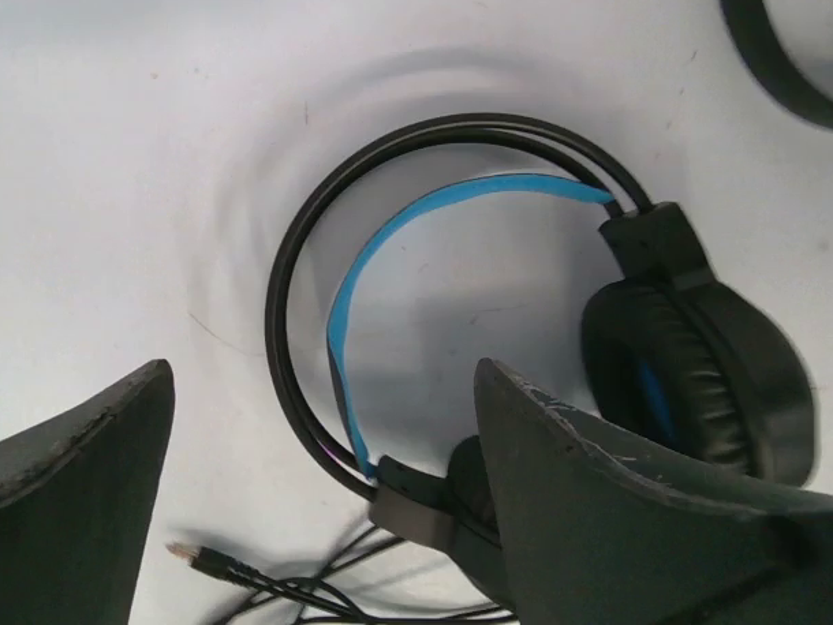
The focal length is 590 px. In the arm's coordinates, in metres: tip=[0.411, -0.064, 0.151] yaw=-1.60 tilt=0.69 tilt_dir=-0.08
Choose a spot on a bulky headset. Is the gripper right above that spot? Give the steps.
Bulky headset: pixel (698, 382)
Spot straight below the gripper: (318, 281)
Gap right in the image ≈ 0.138 m
Gap up in the image ≈ -0.025 m
Image right, in the arm's axes = (cos(yaw), sin(yaw)) = (cos(-1.60), sin(-1.60)) = (-0.029, -1.000)
Image up, in the arm's axes = (-sin(yaw), cos(yaw)) = (1.000, -0.029)
Move = gap right × image right + gap up × image up = 0.138 × (-0.029, -1.000) + (-0.025) × (1.000, -0.029) = (-0.029, -0.137) m
Target = tip + move = (0.411, -0.064) + (-0.029, -0.137) = (0.382, -0.201) m
Distance to move = √((-0.029)² + (-0.137)²) = 0.140 m
Lined up (within 0.02 m)? 0.140 ≥ 0.02, so no
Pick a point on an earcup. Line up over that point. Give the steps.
Earcup: pixel (657, 382)
Spot straight below the gripper: (318, 281)
Gap right in the image ≈ 0.133 m
Gap up in the image ≈ -0.030 m
Image right, in the arm's axes = (cos(yaw), sin(yaw)) = (cos(-1.60), sin(-1.60)) = (-0.029, -1.000)
Image up, in the arm's axes = (-sin(yaw), cos(yaw)) = (1.000, -0.029)
Move = gap right × image right + gap up × image up = 0.133 × (-0.029, -1.000) + (-0.030) × (1.000, -0.029) = (-0.034, -0.132) m
Target = tip + move = (0.411, -0.064) + (-0.034, -0.132) = (0.377, -0.196) m
Distance to move = √((-0.034)² + (-0.132)²) = 0.136 m
Already lined up (within 0.02 m)? 0.136 ≥ 0.02, so no
